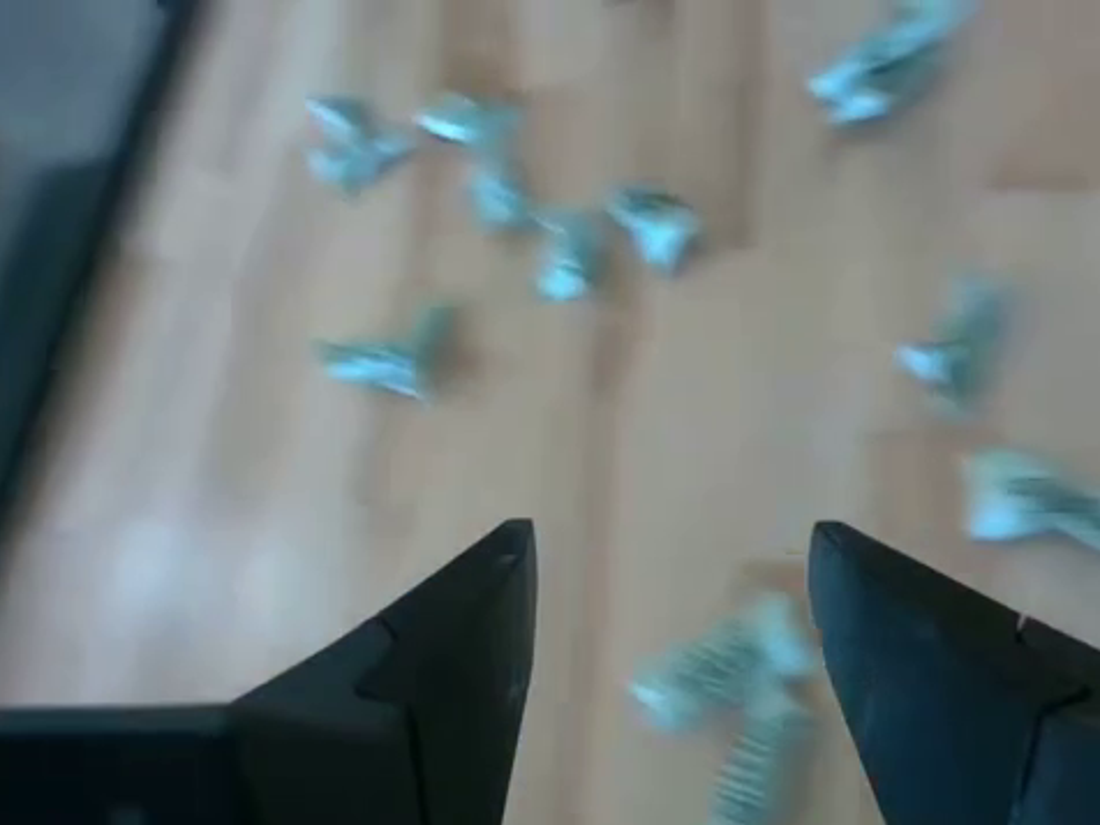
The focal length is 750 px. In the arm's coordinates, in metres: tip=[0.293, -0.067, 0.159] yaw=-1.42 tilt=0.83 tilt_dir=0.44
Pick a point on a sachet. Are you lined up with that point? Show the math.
Sachet: at (729, 673)
Where the gripper would land if lowered vertically: (780, 675)
Error right in the picture ≈ -0.017 m
Error up in the picture ≈ 0.002 m
Picture right, in the arm's axes = (cos(yaw), sin(yaw)) = (cos(-1.42), sin(-1.42)) = (0.150, -0.989)
Picture up, in the arm's axes = (-sin(yaw), cos(yaw)) = (0.989, 0.150)
Move = error right × picture right + error up × picture up = -0.017 × (0.150, -0.989) + 0.002 × (0.989, 0.150) = (-0.001, 0.017) m
New position = tip + move = (0.293, -0.067) + (-0.001, 0.017) = (0.292, -0.050) m
Distance to move = √((-0.001)² + 0.017²) = 0.017 m
Lined up (within 0.02 m)? 0.017 < 0.02, so yes
